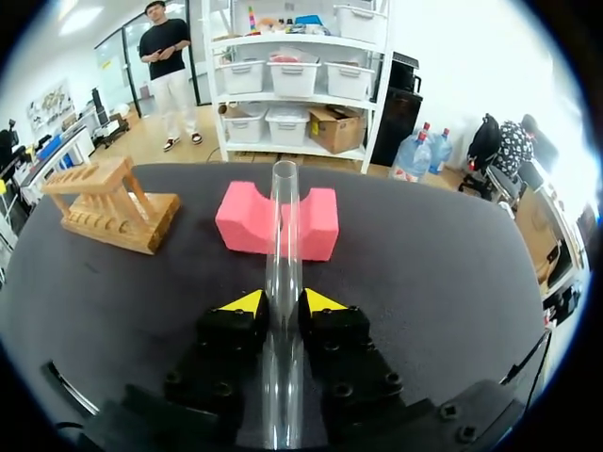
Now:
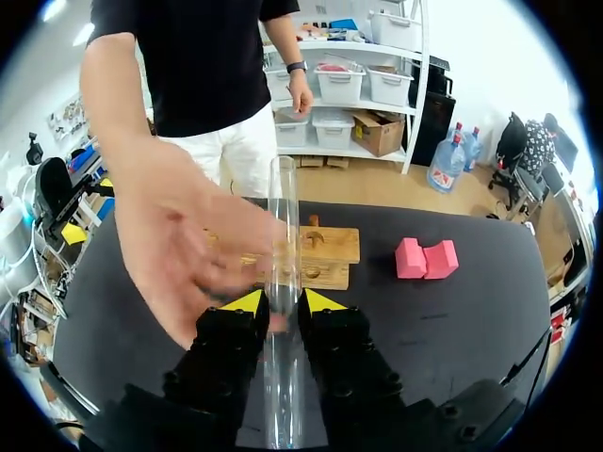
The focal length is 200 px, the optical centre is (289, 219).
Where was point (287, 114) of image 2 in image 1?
[241, 109]
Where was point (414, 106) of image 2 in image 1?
[374, 101]
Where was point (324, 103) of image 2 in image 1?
[277, 96]
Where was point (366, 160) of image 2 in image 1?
[322, 158]
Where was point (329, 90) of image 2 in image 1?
[281, 83]
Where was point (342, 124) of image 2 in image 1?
[296, 120]
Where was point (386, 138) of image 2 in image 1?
[343, 134]
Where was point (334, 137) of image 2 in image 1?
[287, 132]
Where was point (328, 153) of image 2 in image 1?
[282, 149]
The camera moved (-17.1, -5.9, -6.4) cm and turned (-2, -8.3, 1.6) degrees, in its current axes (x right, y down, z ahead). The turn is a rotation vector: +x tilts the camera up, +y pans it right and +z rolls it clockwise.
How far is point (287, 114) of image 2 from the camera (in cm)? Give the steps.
Match in image 1: (241, 109)
Lens distortion: too large to triangulate
Estimated depth ≈ 146.9 cm
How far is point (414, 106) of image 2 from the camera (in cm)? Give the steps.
Match in image 1: (374, 101)
Lens distortion: too large to triangulate
Estimated depth ≈ 104.2 cm
